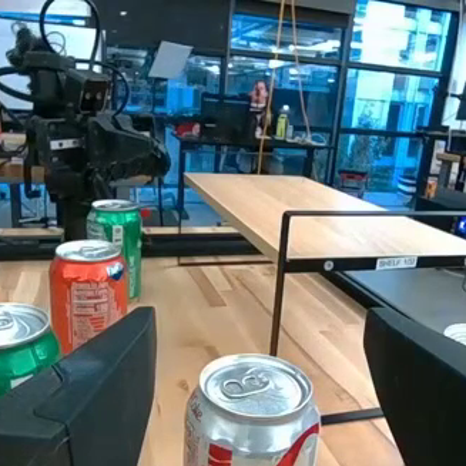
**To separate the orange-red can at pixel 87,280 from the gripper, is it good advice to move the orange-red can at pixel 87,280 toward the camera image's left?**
yes

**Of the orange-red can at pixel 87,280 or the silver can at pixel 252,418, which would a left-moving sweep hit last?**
the orange-red can

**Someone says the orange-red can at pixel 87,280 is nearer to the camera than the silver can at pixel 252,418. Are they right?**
no

